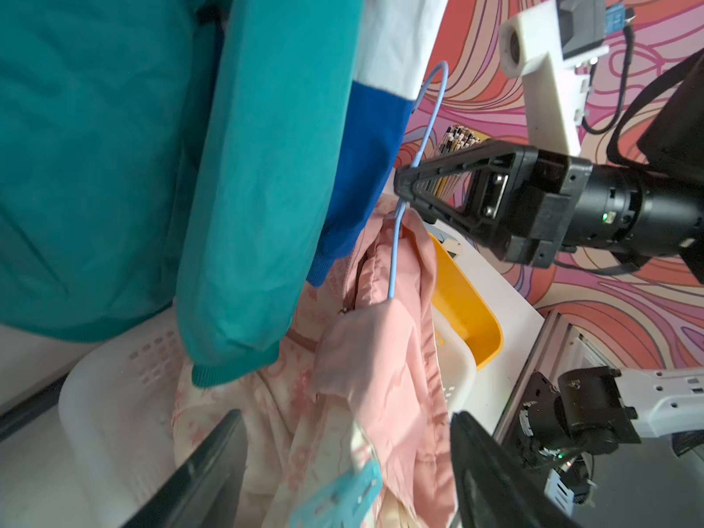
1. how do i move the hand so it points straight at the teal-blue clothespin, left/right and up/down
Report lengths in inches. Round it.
Right by 0 inches and down by 3 inches
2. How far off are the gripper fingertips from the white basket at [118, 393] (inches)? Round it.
10 inches
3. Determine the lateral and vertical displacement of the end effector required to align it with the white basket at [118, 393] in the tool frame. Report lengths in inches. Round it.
Left by 8 inches and down by 5 inches
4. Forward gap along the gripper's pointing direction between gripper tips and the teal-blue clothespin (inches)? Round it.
1 inch
